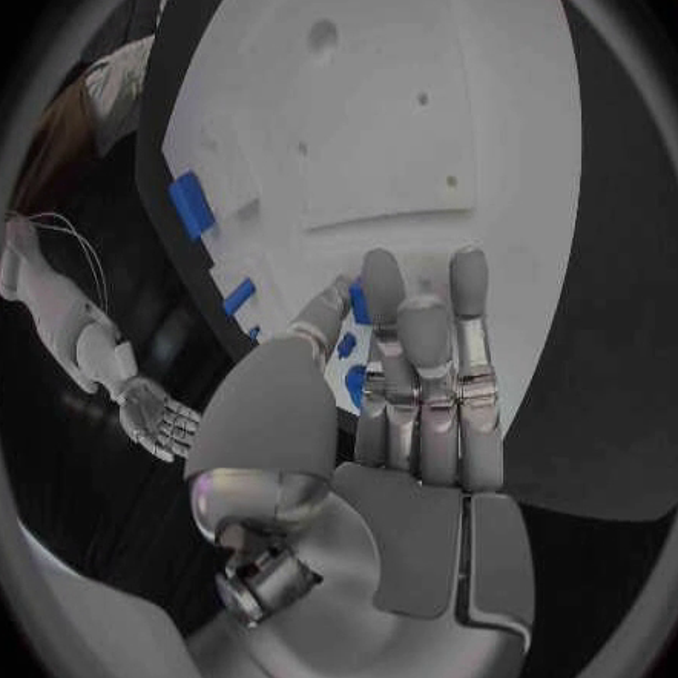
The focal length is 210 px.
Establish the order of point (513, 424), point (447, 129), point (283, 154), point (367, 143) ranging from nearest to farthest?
point (447, 129) < point (367, 143) < point (283, 154) < point (513, 424)

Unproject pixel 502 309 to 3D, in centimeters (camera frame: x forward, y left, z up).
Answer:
(9.8, -9.5, 1.5)

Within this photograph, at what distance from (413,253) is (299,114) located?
92 mm

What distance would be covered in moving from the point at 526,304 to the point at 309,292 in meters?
0.17

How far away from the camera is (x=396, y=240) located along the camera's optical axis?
0.11 metres

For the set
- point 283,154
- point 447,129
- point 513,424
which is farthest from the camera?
point 513,424

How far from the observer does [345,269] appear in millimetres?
143

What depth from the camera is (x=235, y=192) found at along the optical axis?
0.14 meters

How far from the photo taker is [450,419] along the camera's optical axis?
76 millimetres

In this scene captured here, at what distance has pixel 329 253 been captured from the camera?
0.477 ft

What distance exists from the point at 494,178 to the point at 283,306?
203 millimetres

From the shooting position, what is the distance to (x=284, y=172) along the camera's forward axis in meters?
0.12

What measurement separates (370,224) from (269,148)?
85mm

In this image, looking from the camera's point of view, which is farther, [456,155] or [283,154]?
[283,154]

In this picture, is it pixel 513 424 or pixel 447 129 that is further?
pixel 513 424

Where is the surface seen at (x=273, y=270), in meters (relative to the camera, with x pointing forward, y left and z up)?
(0.199, 0.065, 0.054)

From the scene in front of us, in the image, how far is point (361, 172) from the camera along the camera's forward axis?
9.5 cm

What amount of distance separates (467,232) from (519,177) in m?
0.04

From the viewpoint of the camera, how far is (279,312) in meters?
0.22

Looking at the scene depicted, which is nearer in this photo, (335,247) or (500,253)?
(500,253)

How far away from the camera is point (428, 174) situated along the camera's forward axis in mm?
78

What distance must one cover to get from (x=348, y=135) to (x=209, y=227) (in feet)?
0.71

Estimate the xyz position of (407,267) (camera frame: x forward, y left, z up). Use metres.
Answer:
(0.115, -0.039, 0.034)
